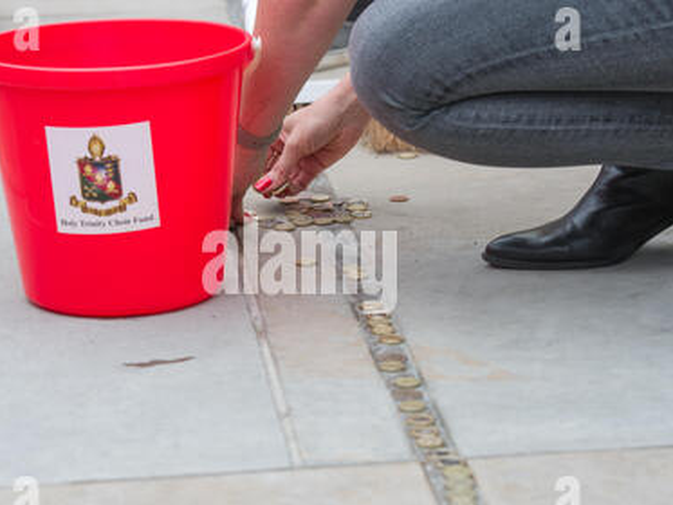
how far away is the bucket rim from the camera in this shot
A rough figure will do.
Approximately 1.9m.
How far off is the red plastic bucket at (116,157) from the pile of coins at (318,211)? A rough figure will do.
Roughly 0.5m in a straight line.
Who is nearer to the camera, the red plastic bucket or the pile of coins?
That would be the red plastic bucket.
